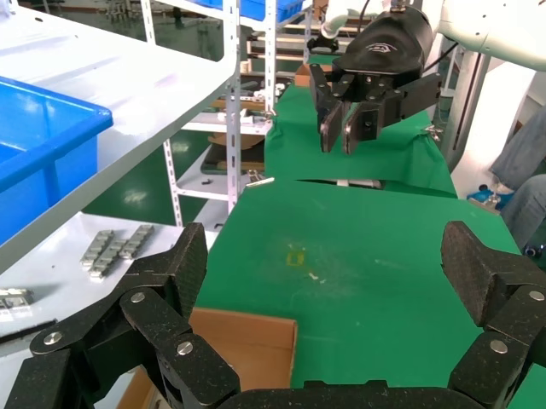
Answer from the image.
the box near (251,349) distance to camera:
53 centimetres.
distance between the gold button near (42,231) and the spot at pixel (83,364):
Not in this picture.
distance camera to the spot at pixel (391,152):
144 centimetres.
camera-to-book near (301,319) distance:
Not in view.
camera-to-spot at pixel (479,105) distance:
179 centimetres.
